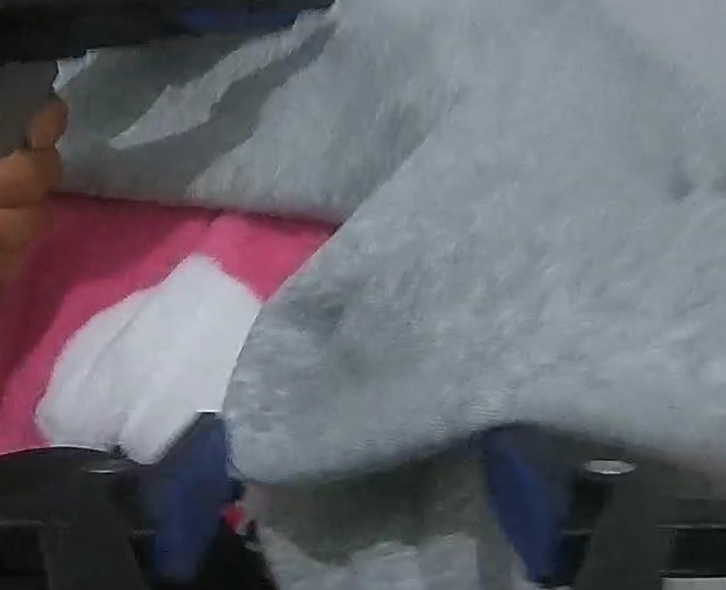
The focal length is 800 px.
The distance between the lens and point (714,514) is 9.2 centimeters.
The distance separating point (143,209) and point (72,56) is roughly 7.6 centimeters.
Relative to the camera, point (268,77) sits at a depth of 35.8 centimeters.
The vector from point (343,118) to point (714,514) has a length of 26.1 centimeters.
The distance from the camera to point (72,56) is 29.4 centimeters.
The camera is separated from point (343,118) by 32.7 centimeters.
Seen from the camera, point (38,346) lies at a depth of 31.1 centimeters.
